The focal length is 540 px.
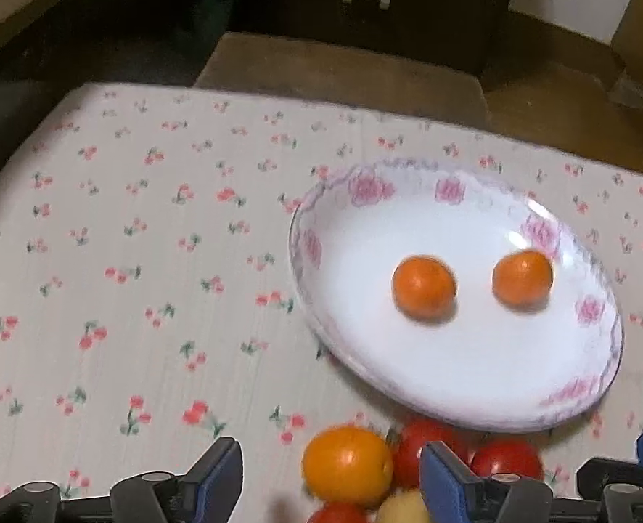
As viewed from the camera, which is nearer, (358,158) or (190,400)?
(190,400)

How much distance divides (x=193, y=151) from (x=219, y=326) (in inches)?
6.11

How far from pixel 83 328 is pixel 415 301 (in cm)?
16.4

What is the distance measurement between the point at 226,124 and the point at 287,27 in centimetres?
74.0

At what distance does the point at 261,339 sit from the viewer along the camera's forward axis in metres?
0.259

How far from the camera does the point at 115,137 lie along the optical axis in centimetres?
36.4

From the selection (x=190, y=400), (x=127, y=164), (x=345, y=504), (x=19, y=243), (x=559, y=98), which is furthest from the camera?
(x=559, y=98)

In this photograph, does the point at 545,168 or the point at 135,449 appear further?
the point at 545,168

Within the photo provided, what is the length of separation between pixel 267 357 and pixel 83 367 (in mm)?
87

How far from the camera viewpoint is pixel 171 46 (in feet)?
2.448

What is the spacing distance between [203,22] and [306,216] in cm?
78.6

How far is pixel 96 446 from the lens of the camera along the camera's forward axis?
0.204 m

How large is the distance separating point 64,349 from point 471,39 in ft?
3.392

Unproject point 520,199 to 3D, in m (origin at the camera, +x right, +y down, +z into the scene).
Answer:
(0.126, -0.042, 0.330)

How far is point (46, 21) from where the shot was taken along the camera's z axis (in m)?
0.365

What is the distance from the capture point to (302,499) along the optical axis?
8.13 inches

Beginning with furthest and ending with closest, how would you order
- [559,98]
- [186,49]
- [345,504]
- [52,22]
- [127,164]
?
[559,98] > [186,49] > [52,22] > [127,164] > [345,504]

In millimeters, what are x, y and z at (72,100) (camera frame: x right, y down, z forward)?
(-200, -135, 395)

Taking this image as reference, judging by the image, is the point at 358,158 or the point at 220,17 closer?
the point at 358,158

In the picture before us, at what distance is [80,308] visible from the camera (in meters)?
0.251

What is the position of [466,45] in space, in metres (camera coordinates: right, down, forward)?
(0.295, -0.456, 1.042)

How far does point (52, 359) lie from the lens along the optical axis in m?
0.228

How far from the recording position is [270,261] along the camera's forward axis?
0.300 m
